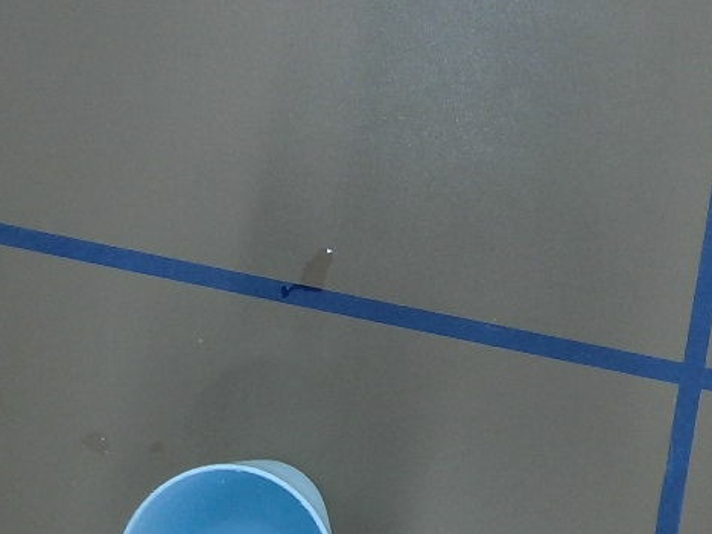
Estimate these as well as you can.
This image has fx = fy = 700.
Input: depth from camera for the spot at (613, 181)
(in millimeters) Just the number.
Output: 328
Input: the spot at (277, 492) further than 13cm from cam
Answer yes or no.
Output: Yes.
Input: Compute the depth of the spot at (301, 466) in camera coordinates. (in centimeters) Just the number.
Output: 31.9
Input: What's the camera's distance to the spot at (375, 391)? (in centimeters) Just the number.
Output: 32.1
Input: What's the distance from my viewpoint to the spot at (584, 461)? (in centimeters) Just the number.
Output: 31.4
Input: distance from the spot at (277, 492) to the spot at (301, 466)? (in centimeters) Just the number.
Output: 1.6
